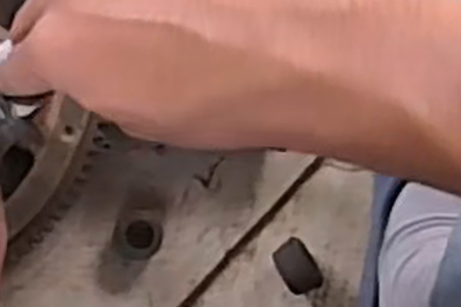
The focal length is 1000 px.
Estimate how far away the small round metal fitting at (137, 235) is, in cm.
63.6
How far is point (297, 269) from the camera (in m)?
0.629
